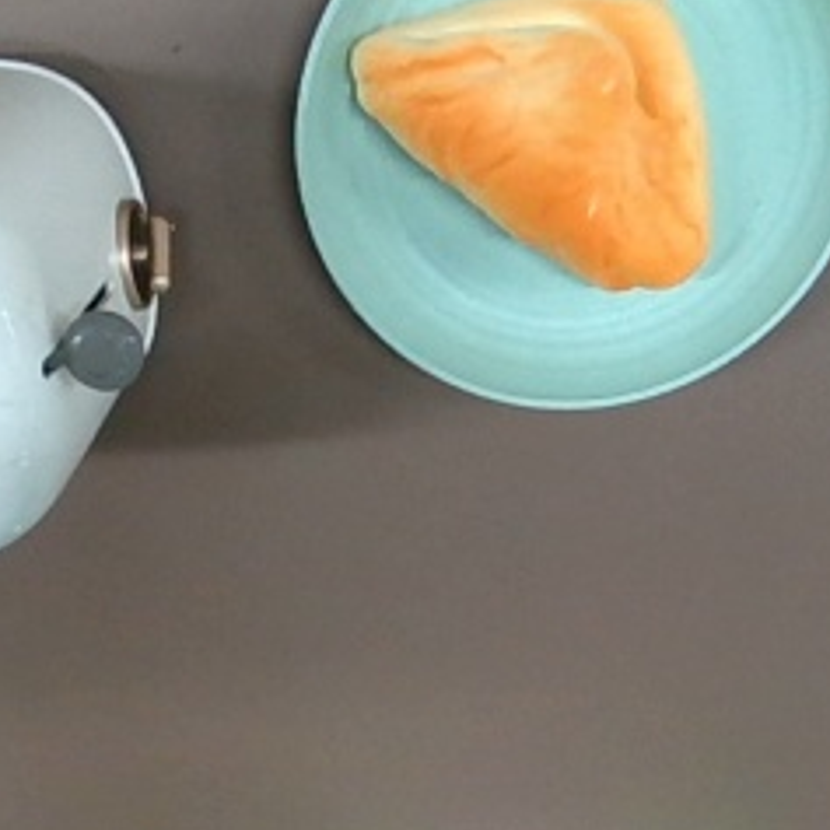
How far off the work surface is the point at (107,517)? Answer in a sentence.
Relative to the work surface, the height of the point at (107,517) is 0.000 m.
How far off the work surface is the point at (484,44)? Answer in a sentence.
Relative to the work surface, the height of the point at (484,44) is 0.035 m.
